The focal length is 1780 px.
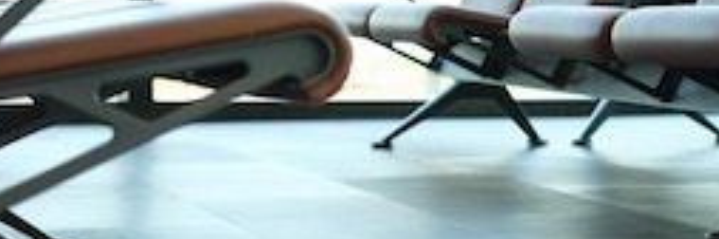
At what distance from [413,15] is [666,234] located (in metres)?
1.69

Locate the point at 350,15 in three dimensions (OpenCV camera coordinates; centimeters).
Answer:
(-3, -33, 560)

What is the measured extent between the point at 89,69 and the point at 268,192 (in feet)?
8.19

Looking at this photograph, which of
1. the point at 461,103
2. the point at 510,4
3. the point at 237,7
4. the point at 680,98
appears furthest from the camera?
the point at 461,103

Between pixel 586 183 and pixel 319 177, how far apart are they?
2.22ft

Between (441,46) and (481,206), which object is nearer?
(481,206)

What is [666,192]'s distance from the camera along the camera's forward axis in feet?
13.7

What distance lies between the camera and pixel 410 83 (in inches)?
280

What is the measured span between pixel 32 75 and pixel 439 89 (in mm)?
5563

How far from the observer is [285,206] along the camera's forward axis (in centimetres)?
385

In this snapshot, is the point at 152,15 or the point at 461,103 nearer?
the point at 152,15

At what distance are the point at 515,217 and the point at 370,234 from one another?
16.2 inches

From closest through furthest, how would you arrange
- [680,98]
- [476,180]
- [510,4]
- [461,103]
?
[680,98] → [476,180] → [510,4] → [461,103]

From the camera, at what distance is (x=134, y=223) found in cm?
350

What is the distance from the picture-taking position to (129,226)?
3451 millimetres

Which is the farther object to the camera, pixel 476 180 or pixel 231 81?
pixel 476 180

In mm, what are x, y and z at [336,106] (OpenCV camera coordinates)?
(-86, -49, 6871)

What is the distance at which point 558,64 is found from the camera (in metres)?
4.56

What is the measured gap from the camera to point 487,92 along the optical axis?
5.69m

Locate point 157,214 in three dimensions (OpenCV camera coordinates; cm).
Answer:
(-41, 19, 366)

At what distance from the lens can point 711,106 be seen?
3.53 m

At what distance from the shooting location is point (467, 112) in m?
7.07

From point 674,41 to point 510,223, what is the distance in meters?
0.57
